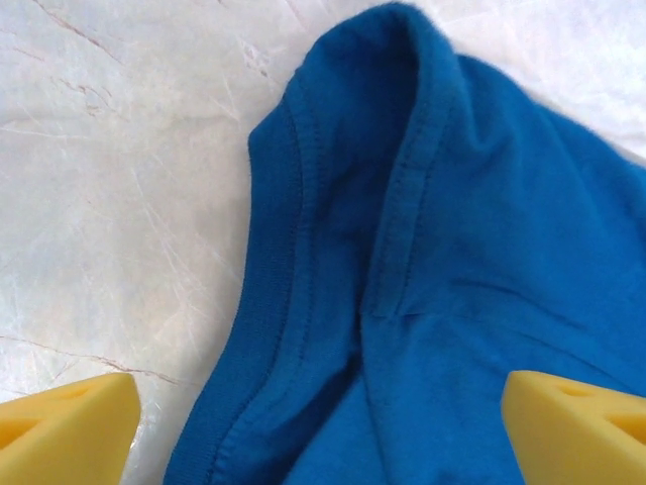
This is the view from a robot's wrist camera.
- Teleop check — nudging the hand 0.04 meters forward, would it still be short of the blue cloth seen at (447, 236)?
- yes
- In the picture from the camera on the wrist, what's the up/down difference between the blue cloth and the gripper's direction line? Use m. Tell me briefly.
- Target offset 0.016 meters up.
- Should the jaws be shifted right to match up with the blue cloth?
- yes
